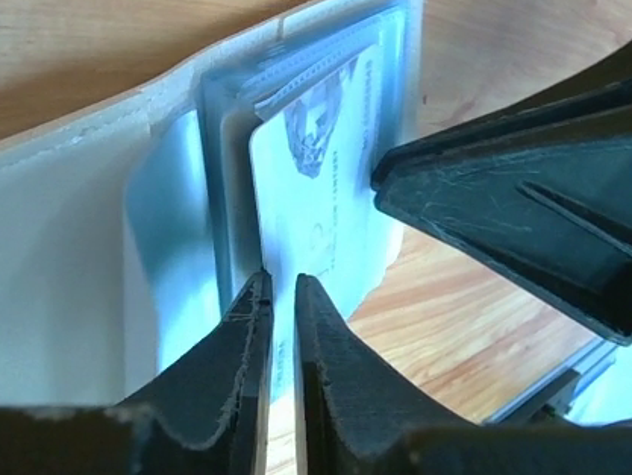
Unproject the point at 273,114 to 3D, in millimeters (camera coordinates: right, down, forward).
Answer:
(-9, -26, 139)

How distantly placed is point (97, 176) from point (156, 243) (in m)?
0.02

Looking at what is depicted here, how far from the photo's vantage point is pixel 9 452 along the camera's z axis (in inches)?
1.23

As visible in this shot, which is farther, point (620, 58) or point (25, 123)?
point (620, 58)

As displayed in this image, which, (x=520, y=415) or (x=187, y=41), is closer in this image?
(x=187, y=41)

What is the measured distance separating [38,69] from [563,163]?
0.12 m

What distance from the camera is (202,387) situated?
83mm

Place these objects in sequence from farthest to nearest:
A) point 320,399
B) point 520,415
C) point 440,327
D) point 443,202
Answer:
1. point 520,415
2. point 440,327
3. point 443,202
4. point 320,399

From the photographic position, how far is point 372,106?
0.563ft

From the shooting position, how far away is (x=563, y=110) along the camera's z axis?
0.580ft

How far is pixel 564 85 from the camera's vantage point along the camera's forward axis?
183 mm

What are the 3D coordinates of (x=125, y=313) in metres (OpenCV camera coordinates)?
(-0.042, 0.017, 0.143)

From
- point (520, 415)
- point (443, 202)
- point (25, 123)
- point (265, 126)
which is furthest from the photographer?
point (520, 415)

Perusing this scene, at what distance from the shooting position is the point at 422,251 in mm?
267

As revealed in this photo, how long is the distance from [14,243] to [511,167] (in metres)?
0.12

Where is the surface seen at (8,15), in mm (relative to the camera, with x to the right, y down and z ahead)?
(-51, -37, 105)

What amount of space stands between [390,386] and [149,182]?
7.1 centimetres

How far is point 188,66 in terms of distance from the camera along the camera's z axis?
0.441 ft

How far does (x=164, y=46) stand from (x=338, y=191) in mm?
60

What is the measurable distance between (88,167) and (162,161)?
0.01 meters

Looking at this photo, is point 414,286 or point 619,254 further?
point 414,286

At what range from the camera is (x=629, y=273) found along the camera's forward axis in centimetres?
18.3

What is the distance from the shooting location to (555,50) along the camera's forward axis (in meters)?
0.29
